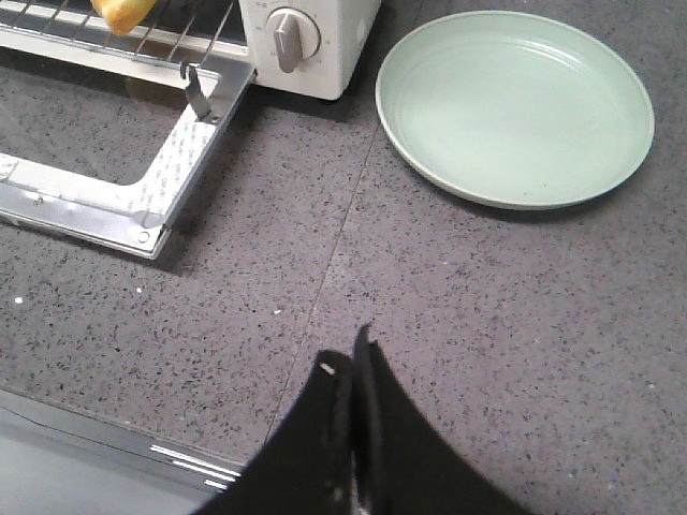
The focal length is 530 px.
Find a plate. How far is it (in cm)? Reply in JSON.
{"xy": [515, 107], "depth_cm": 41.2}
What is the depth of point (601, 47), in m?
0.414
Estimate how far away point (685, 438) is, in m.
0.288
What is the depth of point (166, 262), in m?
0.345
